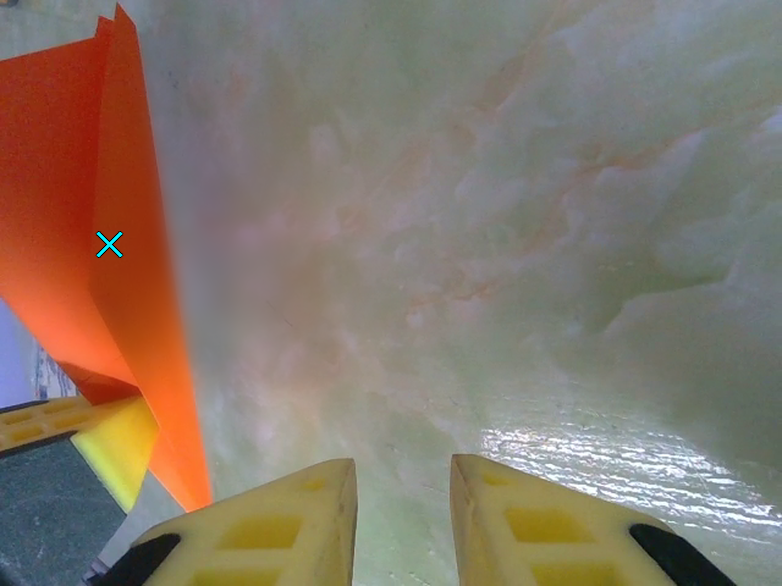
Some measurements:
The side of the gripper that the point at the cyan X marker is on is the left.
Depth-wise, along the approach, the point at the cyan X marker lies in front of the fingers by 78 millimeters.
